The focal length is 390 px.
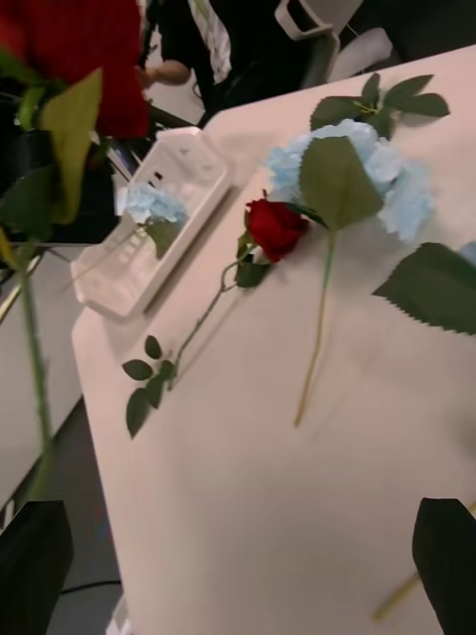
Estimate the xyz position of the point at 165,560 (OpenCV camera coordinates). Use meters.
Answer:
(-0.071, 0.254, 0.406)

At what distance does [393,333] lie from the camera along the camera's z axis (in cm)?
33.5

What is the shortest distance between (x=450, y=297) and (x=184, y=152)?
715mm

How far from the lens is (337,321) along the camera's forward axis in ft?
1.27

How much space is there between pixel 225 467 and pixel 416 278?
27.8 centimetres

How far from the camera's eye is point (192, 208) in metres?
0.81

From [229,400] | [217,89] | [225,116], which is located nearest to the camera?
[229,400]

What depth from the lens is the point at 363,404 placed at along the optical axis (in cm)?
32.4

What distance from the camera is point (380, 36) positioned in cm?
209.5

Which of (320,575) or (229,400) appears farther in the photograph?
(229,400)

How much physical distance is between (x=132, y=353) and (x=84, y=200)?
506 millimetres

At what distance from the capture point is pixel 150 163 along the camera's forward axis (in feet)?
2.93

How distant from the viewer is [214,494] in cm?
39.8

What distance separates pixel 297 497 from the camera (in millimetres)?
327

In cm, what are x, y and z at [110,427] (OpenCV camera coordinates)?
(-20.1, 17.8, 64.0)

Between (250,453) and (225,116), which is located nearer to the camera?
(250,453)

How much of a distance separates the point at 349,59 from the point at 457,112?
2.15 meters

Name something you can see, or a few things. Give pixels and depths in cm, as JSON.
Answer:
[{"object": "blue flower", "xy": [347, 169], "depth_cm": 33.7}]
